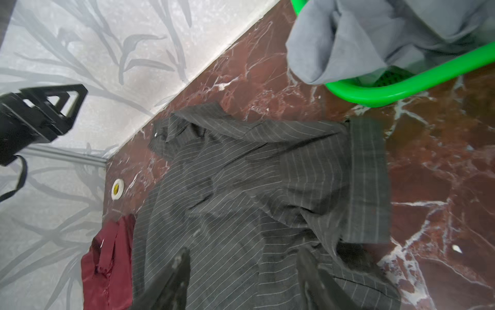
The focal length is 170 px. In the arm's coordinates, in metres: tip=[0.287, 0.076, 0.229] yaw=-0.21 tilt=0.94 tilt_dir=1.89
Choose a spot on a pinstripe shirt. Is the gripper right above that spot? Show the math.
Pinstripe shirt: pixel (265, 188)
Spot straight below the gripper: (313, 231)
Error right in the picture ~ -0.063 m
Error up in the picture ~ 0.056 m
Picture right, in the arm's axes = (cos(yaw), sin(yaw)) = (cos(-0.21), sin(-0.21)) = (0.978, -0.208)
Picture up, in the arm's axes = (-sin(yaw), cos(yaw)) = (0.208, 0.978)
Move = error right * picture right + error up * picture up = -0.063 * (0.978, -0.208) + 0.056 * (0.208, 0.978) = (-0.050, 0.068) m
Goal = tip + move = (0.287, 0.076) + (-0.050, 0.068) = (0.237, 0.144) m
Length of the move = sqrt((-0.050)**2 + 0.068**2) = 0.084 m
Lined up (within 0.02 m)? 0.084 >= 0.02, so no
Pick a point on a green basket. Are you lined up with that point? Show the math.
Green basket: pixel (397, 85)
Spot straight below the gripper: (313, 231)
Error right in the picture ~ 0.109 m
Error up in the picture ~ 0.135 m
Picture right, in the arm's axes = (cos(yaw), sin(yaw)) = (cos(-0.21), sin(-0.21)) = (0.978, -0.208)
Picture up, in the arm's axes = (-sin(yaw), cos(yaw)) = (0.208, 0.978)
Move = error right * picture right + error up * picture up = 0.109 * (0.978, -0.208) + 0.135 * (0.208, 0.978) = (0.135, 0.109) m
Goal = tip + move = (0.287, 0.076) + (0.135, 0.109) = (0.422, 0.185) m
Length of the move = sqrt(0.135**2 + 0.109**2) = 0.174 m
Lined up (within 0.02 m)? 0.174 >= 0.02, so no
